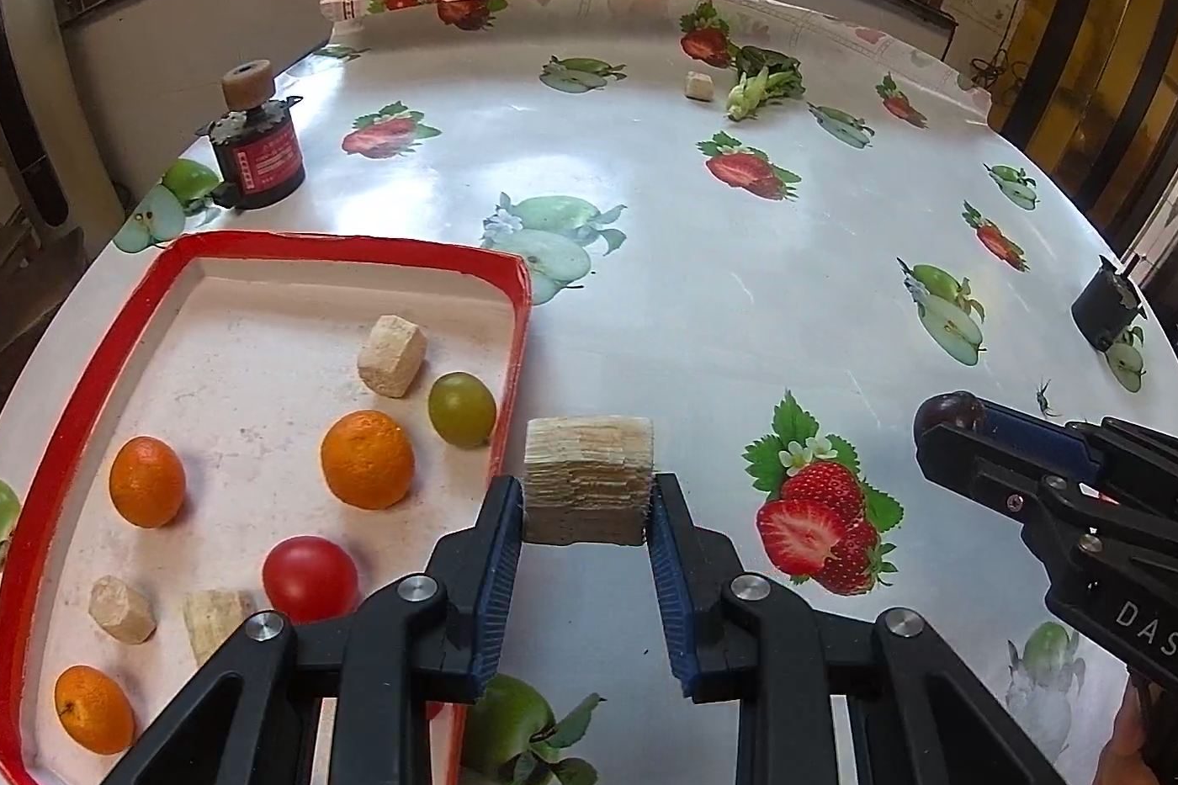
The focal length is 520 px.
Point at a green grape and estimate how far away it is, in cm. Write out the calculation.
Position in the image: (460, 401)
Opposite edges: (462, 372), (462, 447)
Apparent span = 447 − 372 = 75 px
Physical span ≈ 2.8 cm
Depth = focal length × physical span ÷ apparent span = 520 × 2.8 ÷ 75 = 19.4 cm
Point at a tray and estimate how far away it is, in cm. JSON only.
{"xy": [236, 341], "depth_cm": 21.2}
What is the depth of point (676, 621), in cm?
7.8
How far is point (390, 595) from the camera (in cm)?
7.4
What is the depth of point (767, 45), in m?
0.491
